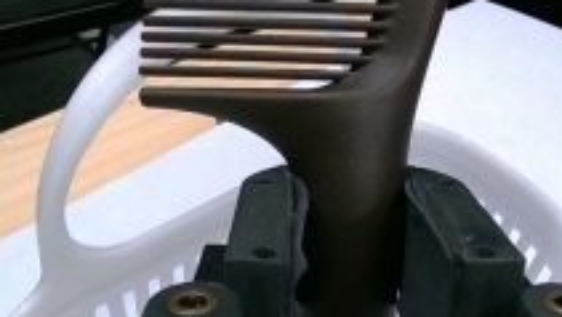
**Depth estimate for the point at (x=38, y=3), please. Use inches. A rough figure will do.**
37

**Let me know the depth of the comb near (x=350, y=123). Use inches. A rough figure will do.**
4

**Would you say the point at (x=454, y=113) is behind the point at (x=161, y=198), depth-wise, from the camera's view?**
yes

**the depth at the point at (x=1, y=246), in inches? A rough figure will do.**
10

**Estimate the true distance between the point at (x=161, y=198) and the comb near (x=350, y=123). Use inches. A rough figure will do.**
8

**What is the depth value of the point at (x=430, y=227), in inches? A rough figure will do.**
3

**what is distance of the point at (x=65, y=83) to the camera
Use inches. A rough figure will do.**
60

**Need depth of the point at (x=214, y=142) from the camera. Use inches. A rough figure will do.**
12

